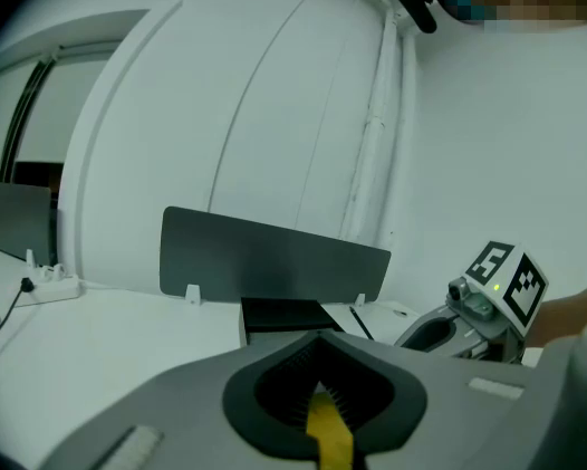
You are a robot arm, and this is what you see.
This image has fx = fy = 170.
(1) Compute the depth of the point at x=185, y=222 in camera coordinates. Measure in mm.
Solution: The depth is 391 mm.
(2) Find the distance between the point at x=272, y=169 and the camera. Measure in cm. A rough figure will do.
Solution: About 57 cm.
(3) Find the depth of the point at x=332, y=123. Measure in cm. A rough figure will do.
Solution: The depth is 61 cm.
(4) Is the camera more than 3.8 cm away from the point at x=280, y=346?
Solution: Yes
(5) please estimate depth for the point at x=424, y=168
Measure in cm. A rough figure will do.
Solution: Around 77 cm.
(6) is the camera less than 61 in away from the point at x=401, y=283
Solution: Yes
